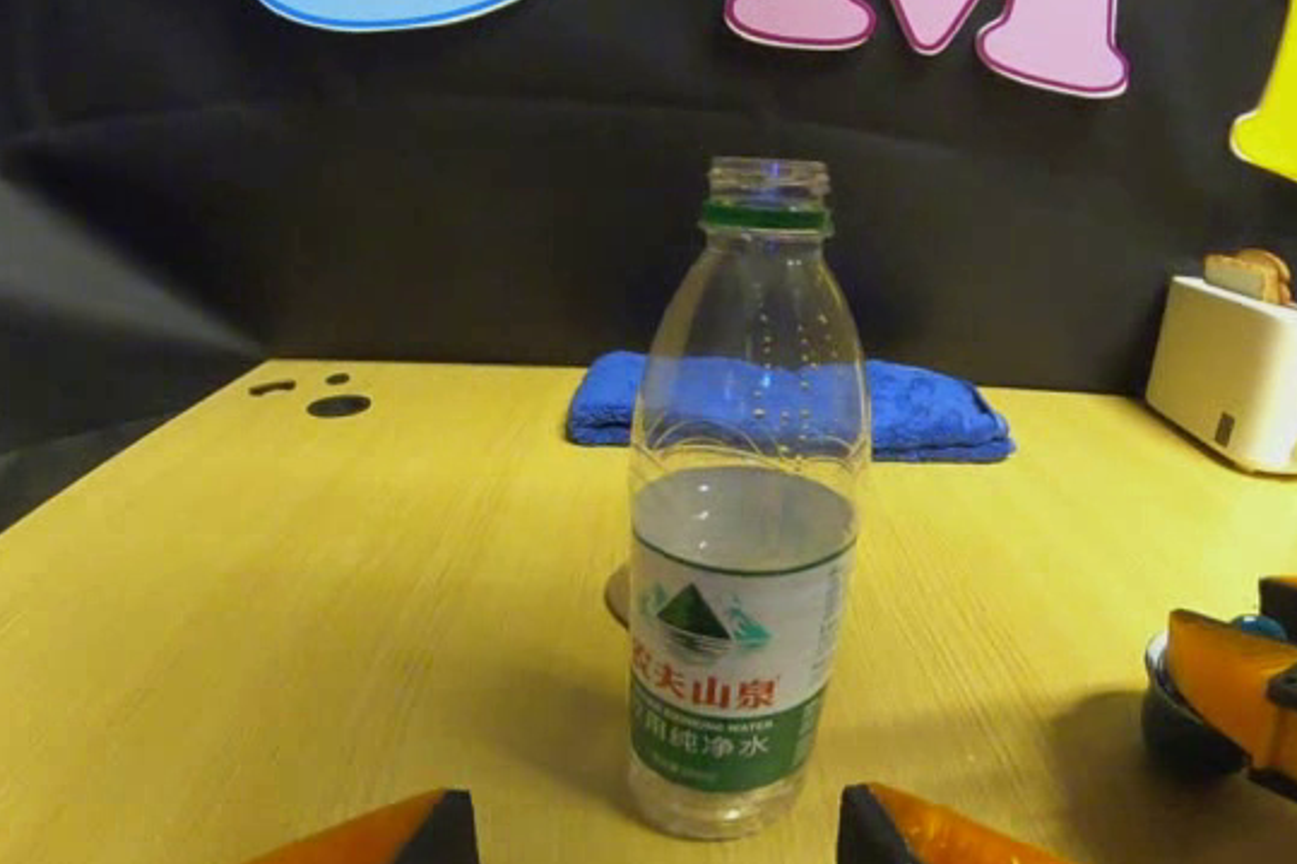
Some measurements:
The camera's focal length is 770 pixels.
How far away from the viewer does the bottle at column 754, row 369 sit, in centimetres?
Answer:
17.3 cm.
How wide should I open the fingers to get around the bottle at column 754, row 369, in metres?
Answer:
0.056 m.
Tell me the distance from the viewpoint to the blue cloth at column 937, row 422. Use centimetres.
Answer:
54.3 cm.
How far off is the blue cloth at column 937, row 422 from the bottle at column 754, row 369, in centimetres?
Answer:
41.2 cm.
